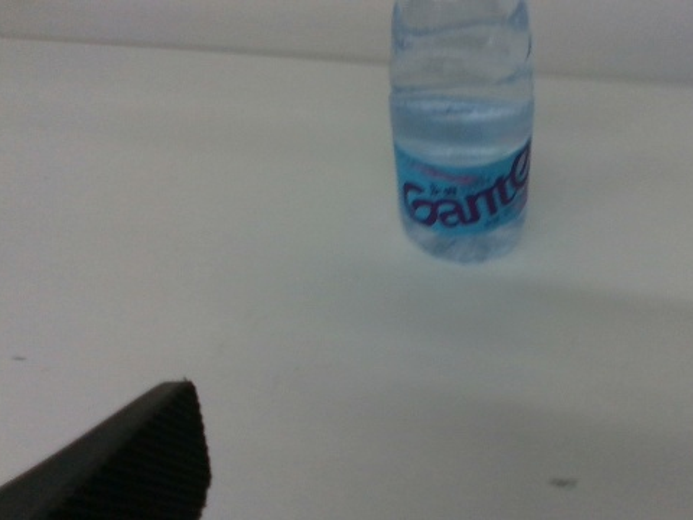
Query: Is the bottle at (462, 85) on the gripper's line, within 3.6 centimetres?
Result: Nope.
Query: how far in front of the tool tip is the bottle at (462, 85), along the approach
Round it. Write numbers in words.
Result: Eighteen centimetres.
